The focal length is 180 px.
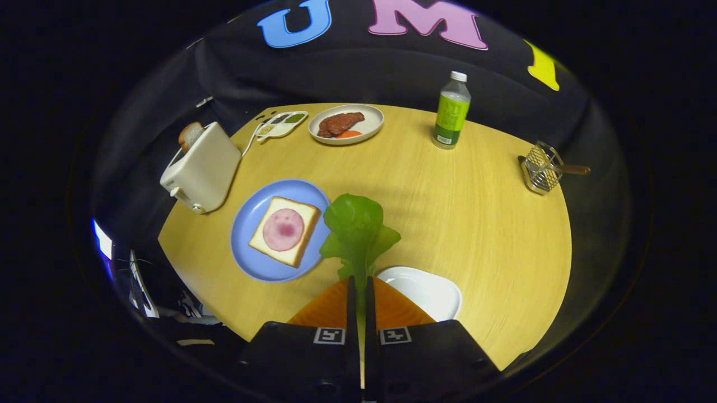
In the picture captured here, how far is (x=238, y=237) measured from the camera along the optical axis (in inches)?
11.36

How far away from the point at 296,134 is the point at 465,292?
23.10 inches

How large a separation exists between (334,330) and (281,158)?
0.46 metres

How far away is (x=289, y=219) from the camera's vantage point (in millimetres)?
288

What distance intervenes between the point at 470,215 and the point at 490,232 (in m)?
0.05

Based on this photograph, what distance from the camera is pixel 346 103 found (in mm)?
546

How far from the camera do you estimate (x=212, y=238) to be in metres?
0.32

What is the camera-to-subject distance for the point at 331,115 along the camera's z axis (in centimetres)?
48.3

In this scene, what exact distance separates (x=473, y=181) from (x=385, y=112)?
1.190ft

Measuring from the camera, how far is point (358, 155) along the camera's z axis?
1.286ft

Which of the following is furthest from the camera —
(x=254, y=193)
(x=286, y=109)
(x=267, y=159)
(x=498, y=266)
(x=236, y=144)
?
(x=286, y=109)

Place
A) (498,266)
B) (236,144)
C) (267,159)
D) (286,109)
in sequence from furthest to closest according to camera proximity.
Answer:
(286,109) → (236,144) → (267,159) → (498,266)

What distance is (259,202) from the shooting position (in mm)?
329

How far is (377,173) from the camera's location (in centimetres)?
35.8

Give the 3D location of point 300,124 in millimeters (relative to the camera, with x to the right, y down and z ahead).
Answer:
(-200, -310, 508)

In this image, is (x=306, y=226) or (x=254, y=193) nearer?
(x=306, y=226)

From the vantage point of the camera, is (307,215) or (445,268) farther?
(307,215)

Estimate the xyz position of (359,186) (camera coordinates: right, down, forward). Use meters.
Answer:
(-0.007, -0.049, 0.345)

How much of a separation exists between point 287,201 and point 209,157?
0.25m

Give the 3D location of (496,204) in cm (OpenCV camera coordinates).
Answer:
(26.1, -1.1, 29.1)

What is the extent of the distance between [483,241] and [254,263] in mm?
394

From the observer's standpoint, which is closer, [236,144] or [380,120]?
[380,120]

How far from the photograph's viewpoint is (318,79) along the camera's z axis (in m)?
0.51
